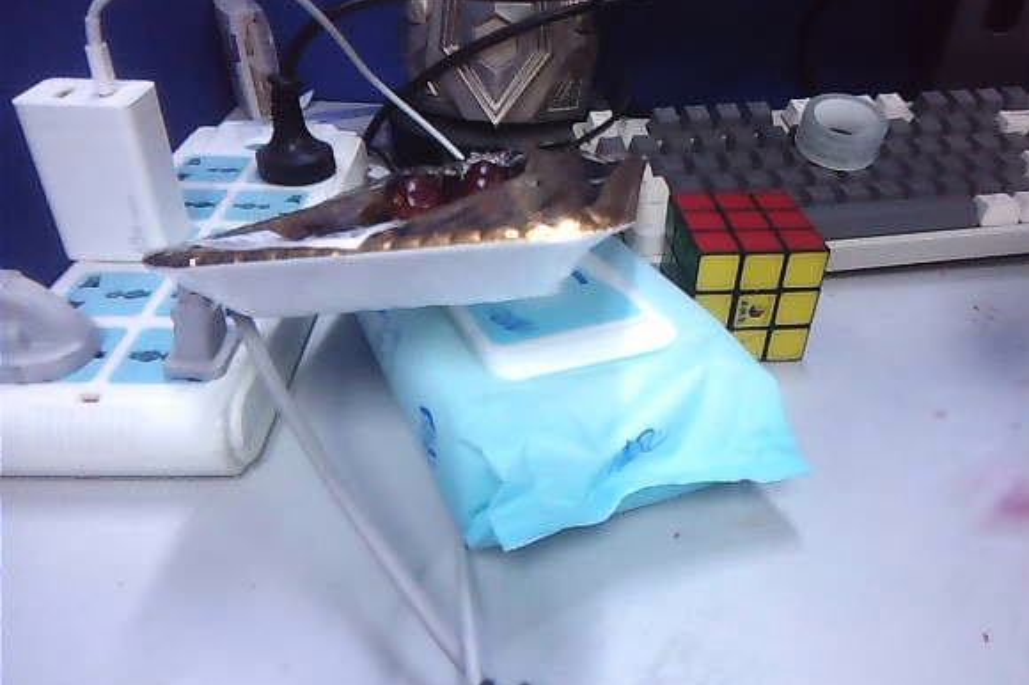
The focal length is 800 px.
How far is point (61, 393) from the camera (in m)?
0.277
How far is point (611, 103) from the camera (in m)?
0.516
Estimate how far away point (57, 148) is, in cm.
31.9
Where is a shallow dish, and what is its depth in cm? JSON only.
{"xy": [428, 242], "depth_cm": 20.9}
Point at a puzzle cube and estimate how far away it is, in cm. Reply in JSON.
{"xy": [749, 270], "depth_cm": 32.9}
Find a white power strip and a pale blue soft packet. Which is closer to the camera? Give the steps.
White power strip: at (107, 385), depth ≈ 28.1 cm
Pale blue soft packet: at (604, 421), depth ≈ 24.8 cm
Comparison: 24.8 < 28.1
Closer: pale blue soft packet
